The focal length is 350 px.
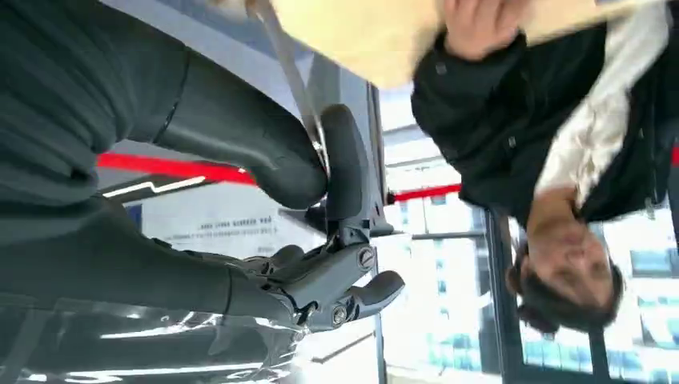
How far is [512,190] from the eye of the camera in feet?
2.527

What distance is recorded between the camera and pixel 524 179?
0.752m

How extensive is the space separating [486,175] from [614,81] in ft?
0.951

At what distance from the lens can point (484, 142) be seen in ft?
2.295

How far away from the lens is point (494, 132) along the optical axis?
2.232 feet

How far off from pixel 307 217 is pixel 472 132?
0.782m

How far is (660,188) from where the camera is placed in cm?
74.0

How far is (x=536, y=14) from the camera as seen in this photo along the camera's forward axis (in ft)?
1.453

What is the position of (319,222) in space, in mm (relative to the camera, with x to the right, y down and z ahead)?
(-75, 105, 1299)

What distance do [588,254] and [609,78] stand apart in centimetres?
35.3

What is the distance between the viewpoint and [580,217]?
0.780m

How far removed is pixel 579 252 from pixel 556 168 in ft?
0.600

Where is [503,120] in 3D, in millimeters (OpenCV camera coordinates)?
(317, -144, 669)

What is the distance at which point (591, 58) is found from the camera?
2.089 ft

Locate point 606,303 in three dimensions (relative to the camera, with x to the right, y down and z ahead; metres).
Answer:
(0.553, 0.227, 0.711)

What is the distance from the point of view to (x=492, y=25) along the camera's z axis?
36.0cm

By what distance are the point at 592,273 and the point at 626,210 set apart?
182 mm
